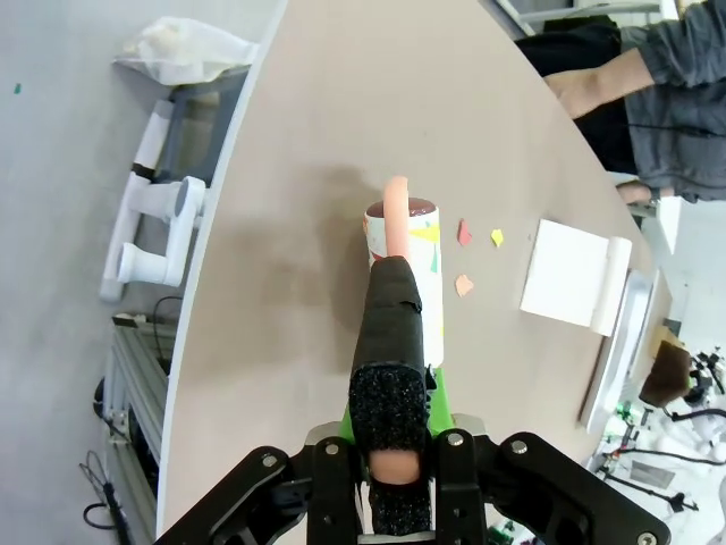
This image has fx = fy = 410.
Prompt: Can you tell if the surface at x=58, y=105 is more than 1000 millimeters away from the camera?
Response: No

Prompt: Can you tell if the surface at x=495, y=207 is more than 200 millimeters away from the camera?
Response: Yes

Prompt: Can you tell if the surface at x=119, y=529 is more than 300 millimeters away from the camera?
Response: Yes

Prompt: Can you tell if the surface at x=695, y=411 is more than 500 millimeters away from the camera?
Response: Yes

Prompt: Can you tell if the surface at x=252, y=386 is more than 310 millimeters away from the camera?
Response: No

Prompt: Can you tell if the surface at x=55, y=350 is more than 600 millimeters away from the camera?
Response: Yes

